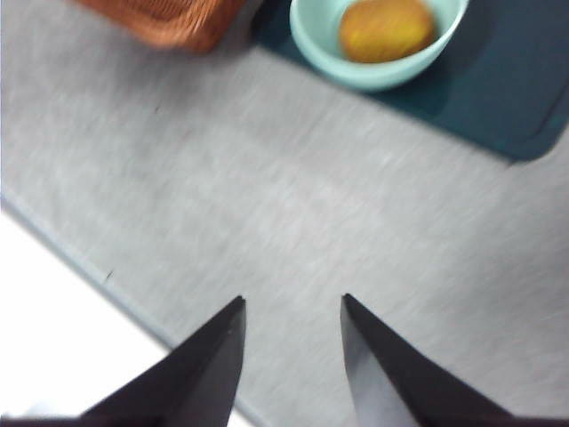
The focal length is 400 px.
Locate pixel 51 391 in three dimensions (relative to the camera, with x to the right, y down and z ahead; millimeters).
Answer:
(-195, 145, 325)

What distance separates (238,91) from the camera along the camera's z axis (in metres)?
0.356

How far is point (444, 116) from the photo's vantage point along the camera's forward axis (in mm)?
302

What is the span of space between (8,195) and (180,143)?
18.4cm

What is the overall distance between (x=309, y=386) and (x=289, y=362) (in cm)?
2.1

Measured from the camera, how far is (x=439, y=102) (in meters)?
0.306

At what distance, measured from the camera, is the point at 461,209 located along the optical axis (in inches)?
11.25

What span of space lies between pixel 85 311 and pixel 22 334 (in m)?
0.063

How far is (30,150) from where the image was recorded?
39.7 centimetres

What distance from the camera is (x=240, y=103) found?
352 millimetres

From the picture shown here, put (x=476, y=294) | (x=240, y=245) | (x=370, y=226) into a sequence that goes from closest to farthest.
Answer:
(x=476, y=294)
(x=370, y=226)
(x=240, y=245)

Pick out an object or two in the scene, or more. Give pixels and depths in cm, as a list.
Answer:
- golden oval fruit (386, 31): 28.4 cm

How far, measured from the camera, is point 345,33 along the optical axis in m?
0.298

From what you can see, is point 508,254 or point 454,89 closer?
point 508,254

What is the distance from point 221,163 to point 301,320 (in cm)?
14.7

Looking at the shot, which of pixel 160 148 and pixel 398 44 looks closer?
pixel 398 44

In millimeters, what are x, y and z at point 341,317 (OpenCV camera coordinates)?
(15, 32, 122)

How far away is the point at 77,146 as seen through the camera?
38.5cm
